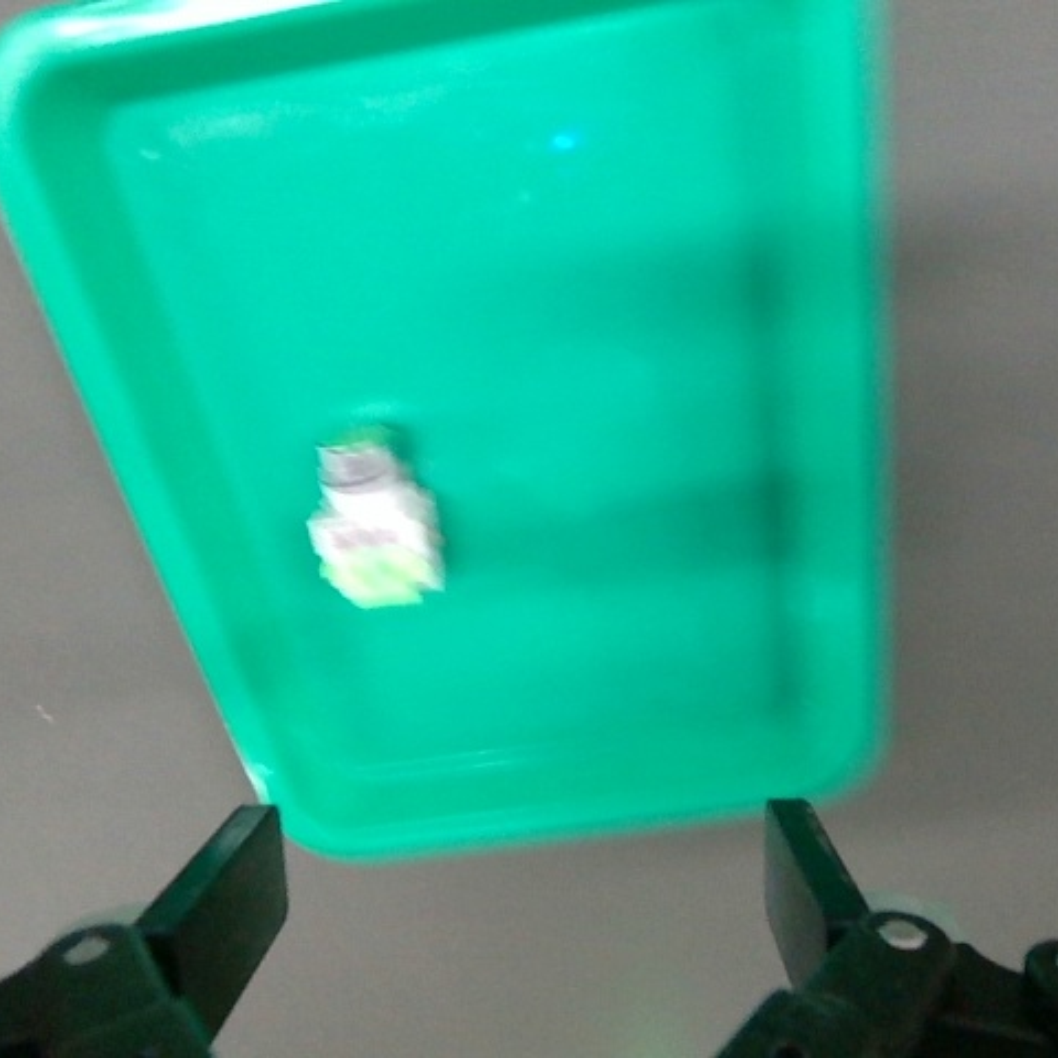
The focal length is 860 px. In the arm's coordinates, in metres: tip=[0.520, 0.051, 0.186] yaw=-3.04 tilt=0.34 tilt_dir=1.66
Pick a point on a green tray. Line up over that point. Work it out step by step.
Green tray: pixel (554, 241)
Going straight down, the gripper lands at: (555, 496)
Offset right in the image ≈ 0.003 m
Offset up in the image ≈ 0.095 m
Image right, in the arm's axes = (cos(yaw), sin(yaw)) = (cos(-3.04), sin(-3.04)) = (-0.995, -0.101)
Image up, in the arm's axes = (-sin(yaw), cos(yaw)) = (0.101, -0.995)
Move = offset right · image right + offset up · image up = 0.003 · (-0.995, -0.101) + 0.095 · (0.101, -0.995) = (0.007, -0.095) m
Goal = tip + move = (0.520, 0.051) + (0.007, -0.095) = (0.527, -0.044) m
Distance to move = √(0.007² + (-0.095)²) = 0.095 m
Lined up to begin with (within 0.02 m)? 0.095 ≥ 0.02, so no
